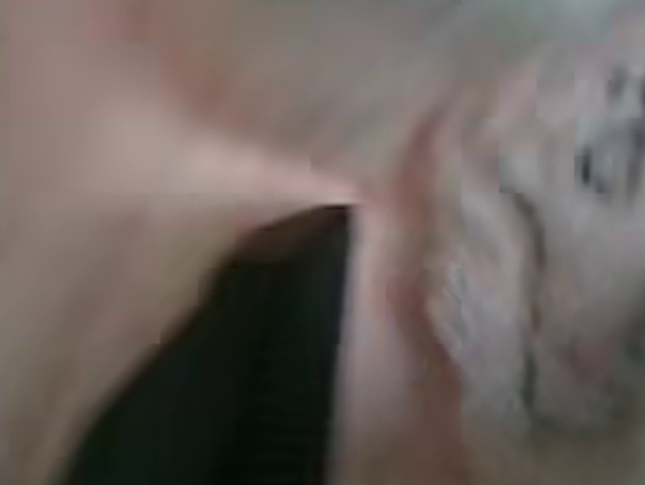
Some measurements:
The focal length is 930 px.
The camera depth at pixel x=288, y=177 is 11.1 centimetres.
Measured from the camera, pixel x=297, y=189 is 11.0 centimetres away.
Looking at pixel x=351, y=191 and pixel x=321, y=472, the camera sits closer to pixel x=321, y=472.
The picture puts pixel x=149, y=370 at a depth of 7.4 centimetres.
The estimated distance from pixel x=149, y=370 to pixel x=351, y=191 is 4.2 centimetres.
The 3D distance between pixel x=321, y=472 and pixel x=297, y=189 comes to 3.4 centimetres.
